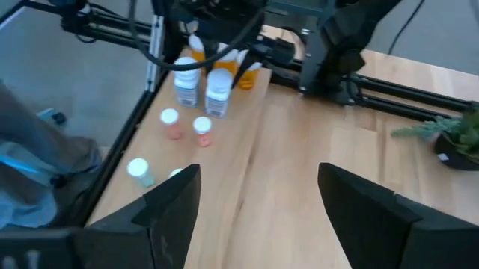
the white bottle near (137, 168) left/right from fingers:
left by 14.8 centimeters
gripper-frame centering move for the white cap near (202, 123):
left by 6.6 centimeters, down by 6.1 centimeters
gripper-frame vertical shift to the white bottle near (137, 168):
down by 10.5 centimeters
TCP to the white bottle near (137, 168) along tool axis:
19.1 centimeters
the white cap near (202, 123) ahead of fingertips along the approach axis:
25.1 centimeters
